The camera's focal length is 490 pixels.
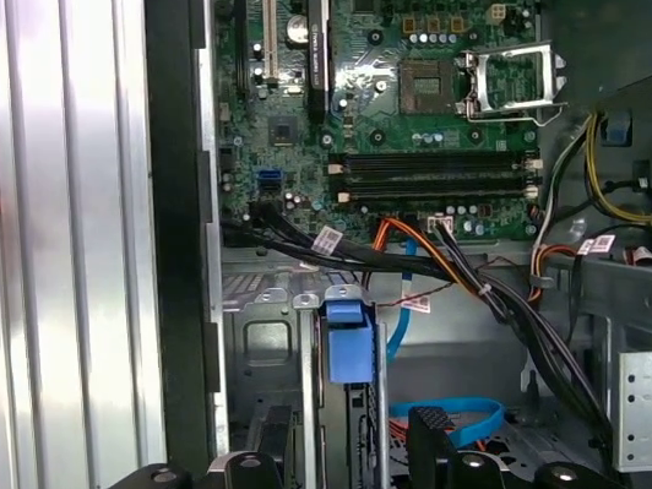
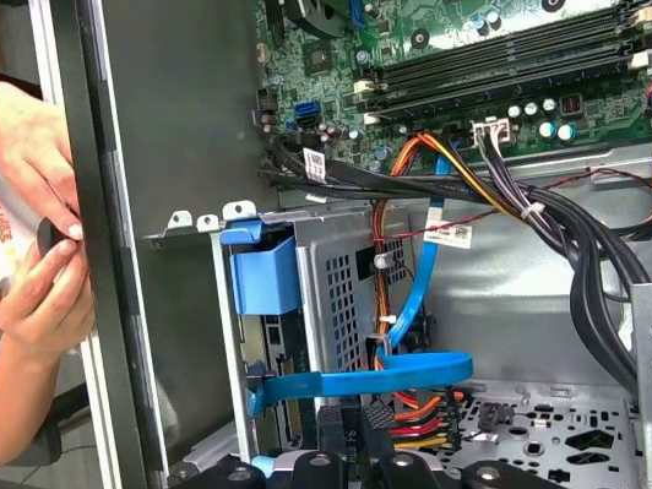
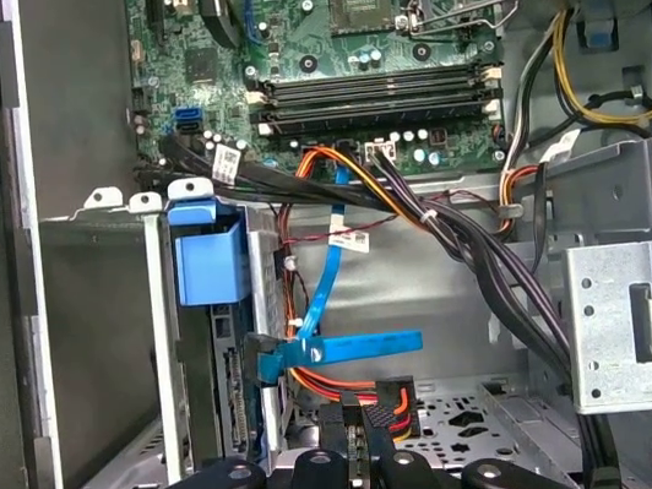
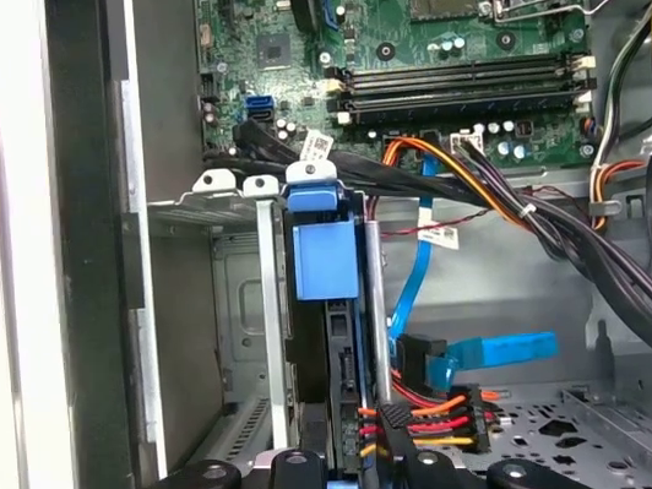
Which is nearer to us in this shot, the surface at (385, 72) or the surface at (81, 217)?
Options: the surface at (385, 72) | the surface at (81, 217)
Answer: the surface at (81, 217)
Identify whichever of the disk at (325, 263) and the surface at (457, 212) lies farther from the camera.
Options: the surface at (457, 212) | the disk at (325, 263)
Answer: the surface at (457, 212)
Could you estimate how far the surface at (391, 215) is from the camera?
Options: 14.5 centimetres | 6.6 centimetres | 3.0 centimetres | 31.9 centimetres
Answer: 31.9 centimetres
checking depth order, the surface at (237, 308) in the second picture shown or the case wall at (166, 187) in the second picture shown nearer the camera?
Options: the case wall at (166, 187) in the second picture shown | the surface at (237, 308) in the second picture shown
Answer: the surface at (237, 308) in the second picture shown
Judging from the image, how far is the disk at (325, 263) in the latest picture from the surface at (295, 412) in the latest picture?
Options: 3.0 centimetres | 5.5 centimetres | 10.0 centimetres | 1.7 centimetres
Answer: 5.5 centimetres
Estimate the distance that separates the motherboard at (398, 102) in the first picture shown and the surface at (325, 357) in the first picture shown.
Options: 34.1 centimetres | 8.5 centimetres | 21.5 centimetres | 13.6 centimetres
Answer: 21.5 centimetres
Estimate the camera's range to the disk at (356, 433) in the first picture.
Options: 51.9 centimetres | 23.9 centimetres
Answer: 23.9 centimetres
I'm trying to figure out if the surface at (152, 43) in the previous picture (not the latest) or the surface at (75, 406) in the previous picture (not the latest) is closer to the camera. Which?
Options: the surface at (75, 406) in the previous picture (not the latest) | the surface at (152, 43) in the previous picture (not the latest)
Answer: the surface at (75, 406) in the previous picture (not the latest)
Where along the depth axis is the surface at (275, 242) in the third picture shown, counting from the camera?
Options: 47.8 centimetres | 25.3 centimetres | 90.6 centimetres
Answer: 25.3 centimetres
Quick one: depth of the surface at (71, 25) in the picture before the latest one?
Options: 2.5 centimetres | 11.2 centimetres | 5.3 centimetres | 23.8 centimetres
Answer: 23.8 centimetres
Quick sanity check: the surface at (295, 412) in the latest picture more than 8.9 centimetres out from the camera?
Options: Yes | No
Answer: Yes
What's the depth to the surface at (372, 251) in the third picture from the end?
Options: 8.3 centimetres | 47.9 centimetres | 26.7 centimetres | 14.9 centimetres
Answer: 26.7 centimetres
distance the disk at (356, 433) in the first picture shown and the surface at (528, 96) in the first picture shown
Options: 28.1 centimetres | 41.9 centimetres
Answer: 28.1 centimetres
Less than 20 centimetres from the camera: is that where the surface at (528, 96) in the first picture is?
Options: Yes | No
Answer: No
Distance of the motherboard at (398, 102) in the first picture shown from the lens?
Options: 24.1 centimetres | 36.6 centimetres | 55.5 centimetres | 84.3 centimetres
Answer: 36.6 centimetres
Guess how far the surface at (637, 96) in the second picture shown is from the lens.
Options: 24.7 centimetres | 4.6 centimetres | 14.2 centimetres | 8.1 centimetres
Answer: 24.7 centimetres
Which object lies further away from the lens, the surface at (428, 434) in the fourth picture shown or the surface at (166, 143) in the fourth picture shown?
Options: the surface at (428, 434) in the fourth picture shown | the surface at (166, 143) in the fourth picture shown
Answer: the surface at (166, 143) in the fourth picture shown
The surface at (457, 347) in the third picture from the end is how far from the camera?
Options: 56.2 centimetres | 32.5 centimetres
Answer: 32.5 centimetres
